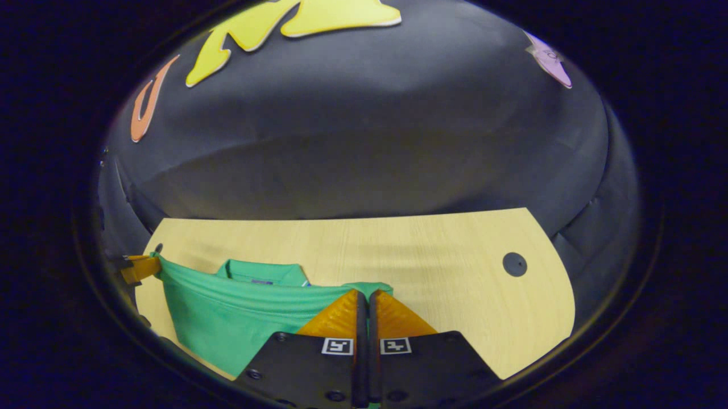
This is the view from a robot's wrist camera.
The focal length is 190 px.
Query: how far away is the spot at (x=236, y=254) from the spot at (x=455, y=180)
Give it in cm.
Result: 41.6 centimetres
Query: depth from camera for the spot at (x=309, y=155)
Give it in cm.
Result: 23.4 centimetres
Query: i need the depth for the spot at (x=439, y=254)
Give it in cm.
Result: 26.2 centimetres
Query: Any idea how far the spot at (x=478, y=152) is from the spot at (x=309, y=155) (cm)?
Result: 24.9 centimetres
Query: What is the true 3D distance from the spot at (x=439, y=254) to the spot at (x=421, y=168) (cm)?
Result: 15.2 centimetres
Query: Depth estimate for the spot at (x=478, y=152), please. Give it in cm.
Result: 22.5 centimetres
